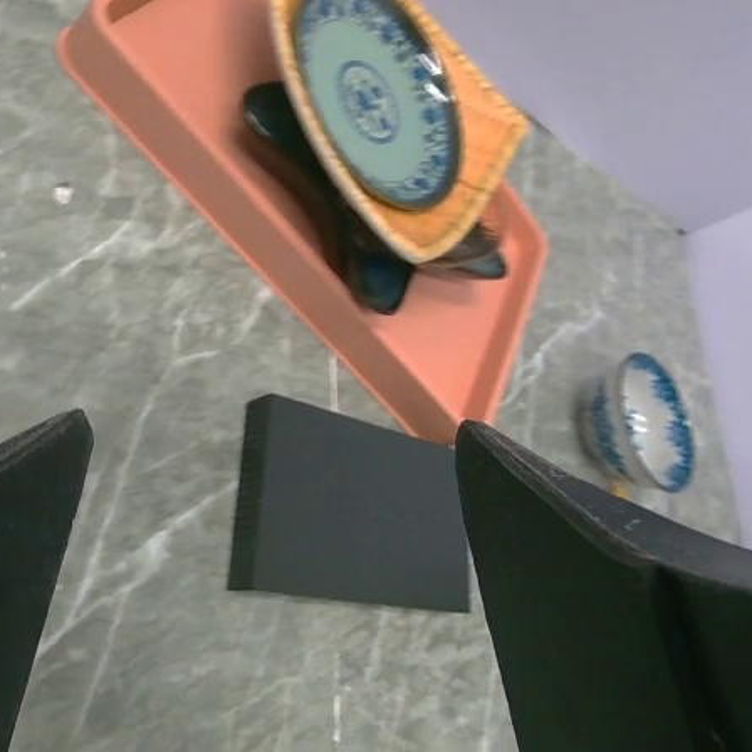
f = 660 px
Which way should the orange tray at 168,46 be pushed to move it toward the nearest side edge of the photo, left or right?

left

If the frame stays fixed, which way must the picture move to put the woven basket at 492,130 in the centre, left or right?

left

